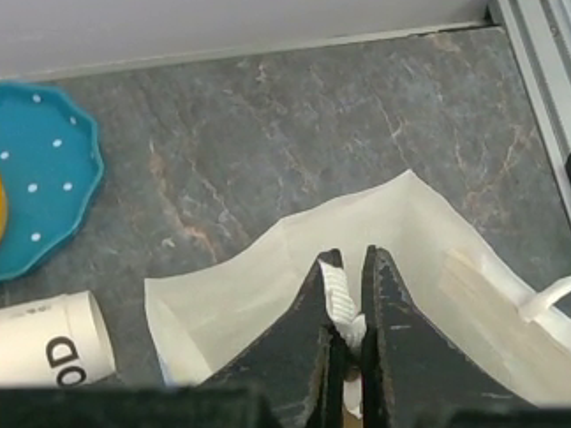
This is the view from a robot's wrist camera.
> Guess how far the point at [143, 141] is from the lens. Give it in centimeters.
62 cm or so.
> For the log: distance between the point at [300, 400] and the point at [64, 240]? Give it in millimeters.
It's about 521 mm.
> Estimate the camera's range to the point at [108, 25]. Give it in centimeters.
The depth is 67 cm.
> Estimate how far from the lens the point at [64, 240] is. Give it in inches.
About 22 in from the camera.
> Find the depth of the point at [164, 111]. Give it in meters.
Somewhere near 0.63 m.
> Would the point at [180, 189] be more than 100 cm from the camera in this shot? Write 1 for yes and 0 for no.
0
